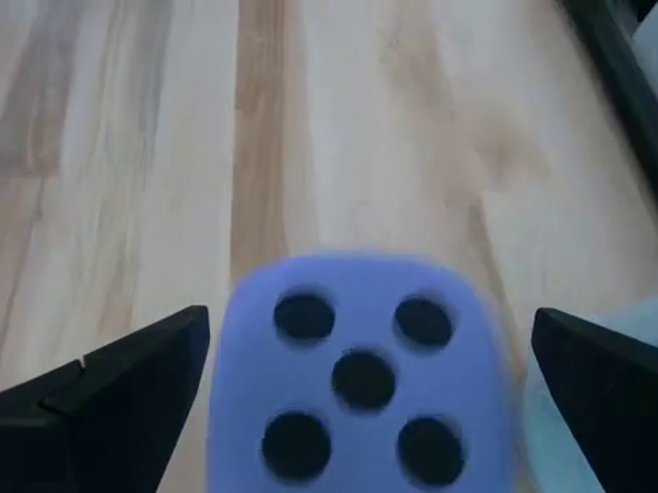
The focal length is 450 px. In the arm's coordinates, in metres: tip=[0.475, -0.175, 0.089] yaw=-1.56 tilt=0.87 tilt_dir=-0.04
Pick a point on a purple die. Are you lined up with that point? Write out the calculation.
Purple die: at (362, 399)
Spot straight below the gripper: (367, 340)
Error right in the picture ≈ -0.002 m
Error up in the picture ≈ -0.015 m
Picture right, in the arm's axes = (cos(yaw), sin(yaw)) = (cos(-1.56), sin(-1.56)) = (0.011, -1.000)
Picture up, in the arm's axes = (-sin(yaw), cos(yaw)) = (1.000, 0.011)
Move = error right × picture right + error up × picture up = -0.002 × (0.011, -1.000) + (-0.015) × (1.000, 0.011) = (-0.015, 0.002) m
Goal = tip + move = (0.475, -0.175) + (-0.015, 0.002) = (0.460, -0.173) m
Distance to move = √((-0.015)² + 0.002²) = 0.015 m
Lined up (within 0.02 m)? 0.015 < 0.02, so yes
